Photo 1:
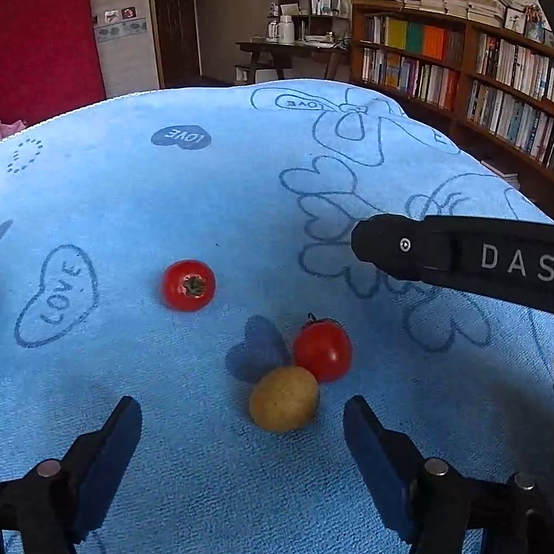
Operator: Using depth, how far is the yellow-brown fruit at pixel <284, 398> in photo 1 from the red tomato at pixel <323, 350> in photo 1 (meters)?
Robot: 0.029 metres.
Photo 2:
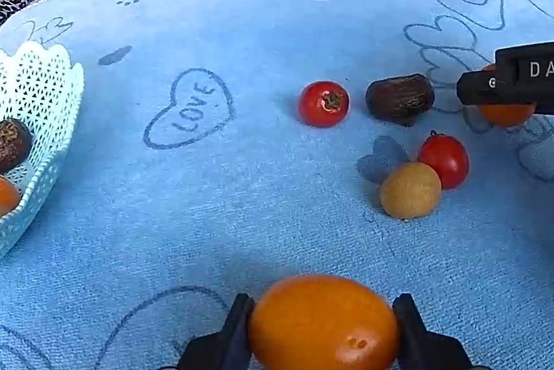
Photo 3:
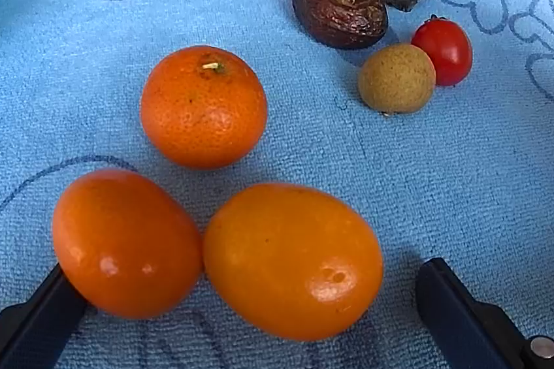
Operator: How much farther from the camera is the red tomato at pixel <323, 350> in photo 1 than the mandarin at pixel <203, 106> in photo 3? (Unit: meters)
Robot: 0.026 metres.
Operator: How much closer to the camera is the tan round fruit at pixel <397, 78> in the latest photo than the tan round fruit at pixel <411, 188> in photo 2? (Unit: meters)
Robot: 0.040 metres.
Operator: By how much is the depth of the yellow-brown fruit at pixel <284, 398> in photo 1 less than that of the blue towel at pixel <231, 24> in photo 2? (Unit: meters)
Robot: 0.192 metres.
